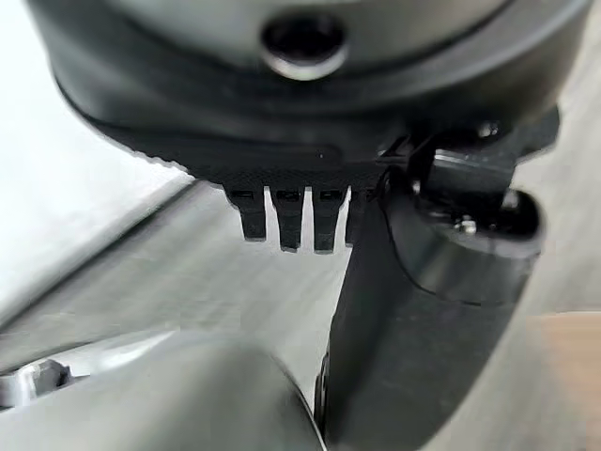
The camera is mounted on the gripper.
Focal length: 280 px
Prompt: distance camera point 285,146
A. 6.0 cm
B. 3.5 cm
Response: A. 6.0 cm

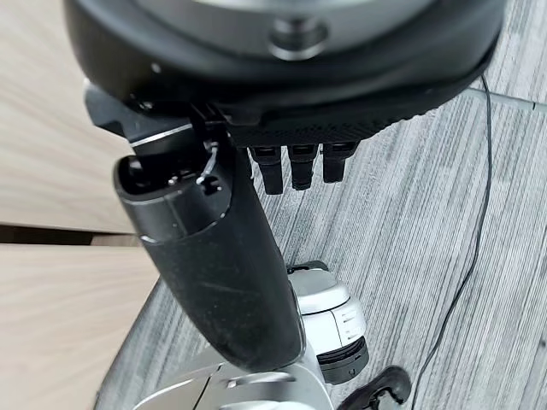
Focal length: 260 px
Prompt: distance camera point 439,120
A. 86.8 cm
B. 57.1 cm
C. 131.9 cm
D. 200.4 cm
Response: B. 57.1 cm

